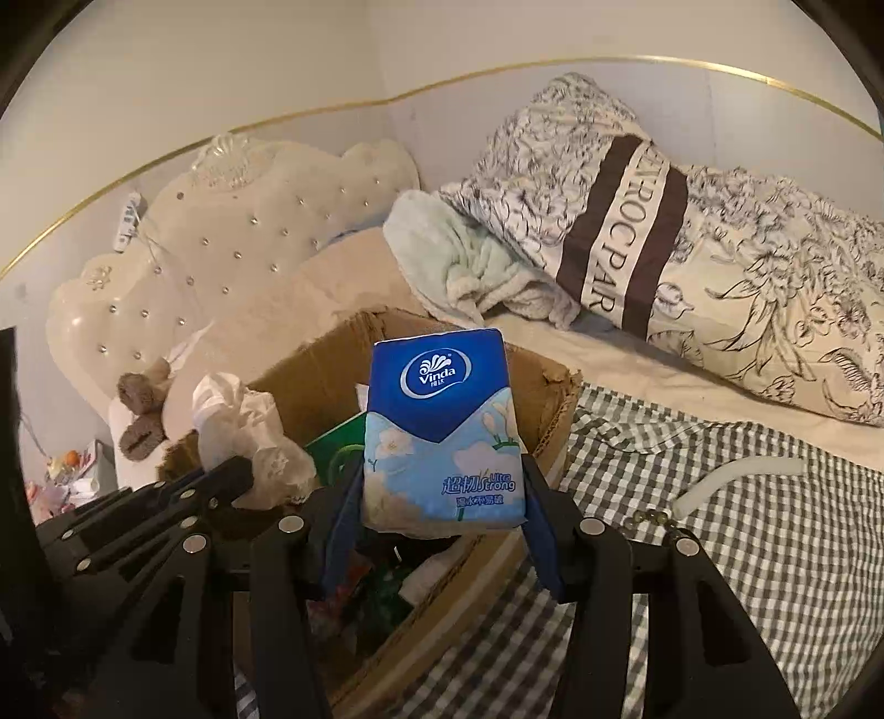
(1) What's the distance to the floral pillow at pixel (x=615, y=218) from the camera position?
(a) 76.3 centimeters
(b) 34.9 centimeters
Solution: b
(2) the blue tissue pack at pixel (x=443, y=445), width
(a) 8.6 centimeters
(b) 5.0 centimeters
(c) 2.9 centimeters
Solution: b
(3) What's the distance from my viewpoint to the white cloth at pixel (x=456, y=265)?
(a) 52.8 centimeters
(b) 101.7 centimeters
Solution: a
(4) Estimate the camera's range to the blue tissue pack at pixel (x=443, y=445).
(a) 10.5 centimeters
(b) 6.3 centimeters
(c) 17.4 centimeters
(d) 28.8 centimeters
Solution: a
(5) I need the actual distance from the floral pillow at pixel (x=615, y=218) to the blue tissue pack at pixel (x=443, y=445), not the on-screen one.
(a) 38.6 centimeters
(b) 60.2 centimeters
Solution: a
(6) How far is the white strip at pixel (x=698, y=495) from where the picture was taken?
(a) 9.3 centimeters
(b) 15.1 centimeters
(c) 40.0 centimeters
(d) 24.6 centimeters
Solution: d
